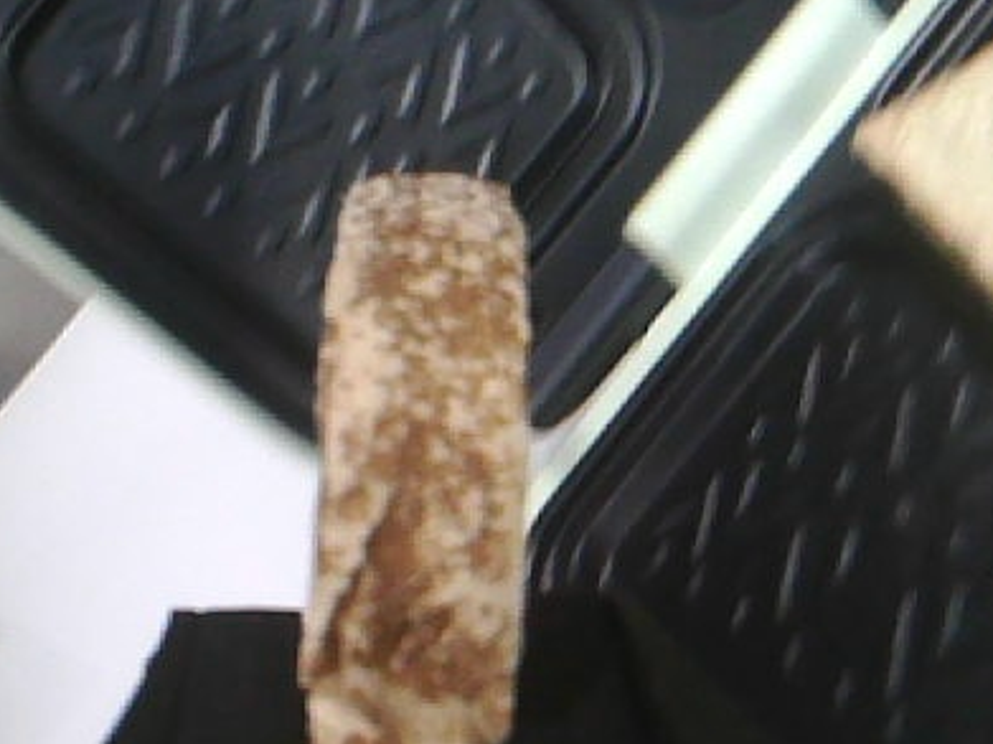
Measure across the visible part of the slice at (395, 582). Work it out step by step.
Actual size ≈ 1.6 cm
Endpoints: (314, 578), (524, 590)
Size in the image = sqrt((524 - 314)^2 + (590 - 578)^2) = 210 px
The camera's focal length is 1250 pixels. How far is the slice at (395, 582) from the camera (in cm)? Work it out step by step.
Depth = focal length * actual size / size in the image = 1250 * 1.6 / 210 = 9.5 cm
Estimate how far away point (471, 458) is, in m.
0.10
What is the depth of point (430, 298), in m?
0.10
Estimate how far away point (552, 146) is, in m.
0.29
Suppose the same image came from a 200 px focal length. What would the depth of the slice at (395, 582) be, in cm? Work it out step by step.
Depth = focal length * actual size / size in the image = 200 * 1.6 / 210 = 1.5 cm
